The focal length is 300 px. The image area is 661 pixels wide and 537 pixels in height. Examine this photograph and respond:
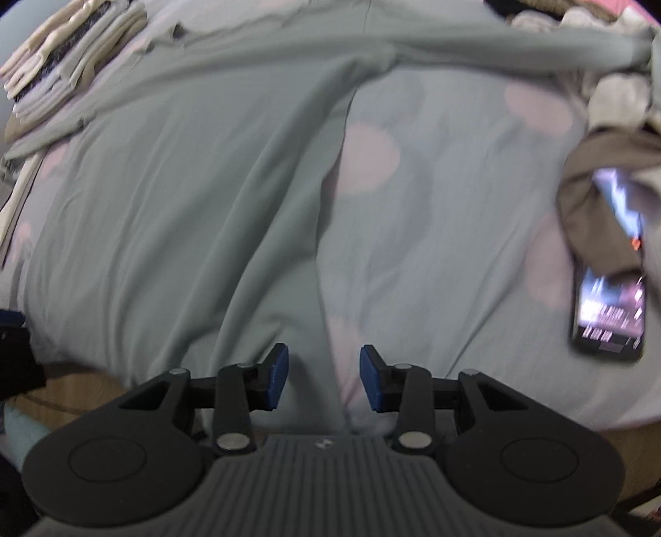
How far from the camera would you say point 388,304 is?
0.170 metres

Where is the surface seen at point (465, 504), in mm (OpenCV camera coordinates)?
(23, 38, 37)

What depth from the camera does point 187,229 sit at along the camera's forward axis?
0.205 metres

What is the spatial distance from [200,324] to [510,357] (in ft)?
0.616

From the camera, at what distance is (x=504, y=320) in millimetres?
156

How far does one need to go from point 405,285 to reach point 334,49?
0.807 feet

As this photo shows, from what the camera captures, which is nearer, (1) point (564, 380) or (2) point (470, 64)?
(1) point (564, 380)

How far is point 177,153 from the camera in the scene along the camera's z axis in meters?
0.231

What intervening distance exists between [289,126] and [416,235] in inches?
4.99

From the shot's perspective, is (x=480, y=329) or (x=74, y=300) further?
(x=74, y=300)

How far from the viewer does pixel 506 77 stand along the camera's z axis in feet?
0.687

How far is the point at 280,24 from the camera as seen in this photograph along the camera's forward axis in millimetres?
290

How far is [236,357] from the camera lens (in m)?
0.174

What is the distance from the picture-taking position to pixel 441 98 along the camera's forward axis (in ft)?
0.688

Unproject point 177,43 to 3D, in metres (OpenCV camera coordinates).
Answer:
(-0.223, -0.356, 0.329)

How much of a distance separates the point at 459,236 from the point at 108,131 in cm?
38.8

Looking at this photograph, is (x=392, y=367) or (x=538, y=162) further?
(x=538, y=162)

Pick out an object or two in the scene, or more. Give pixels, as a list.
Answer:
- lit phone (609, 306)
